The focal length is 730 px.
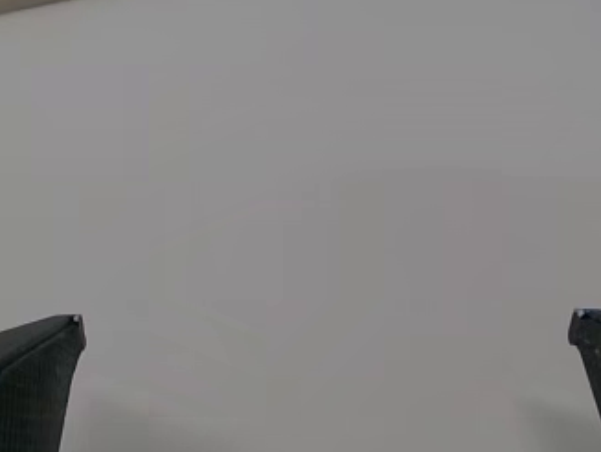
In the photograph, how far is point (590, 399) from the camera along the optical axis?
11.9cm

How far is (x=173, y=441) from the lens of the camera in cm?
11.0

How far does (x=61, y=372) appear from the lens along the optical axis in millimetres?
90

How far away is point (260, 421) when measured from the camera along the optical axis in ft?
0.379

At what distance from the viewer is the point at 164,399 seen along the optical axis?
0.115 metres

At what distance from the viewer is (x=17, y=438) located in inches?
2.89

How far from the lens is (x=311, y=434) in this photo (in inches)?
4.54

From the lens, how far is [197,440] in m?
0.111

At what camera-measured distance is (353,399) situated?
121 millimetres
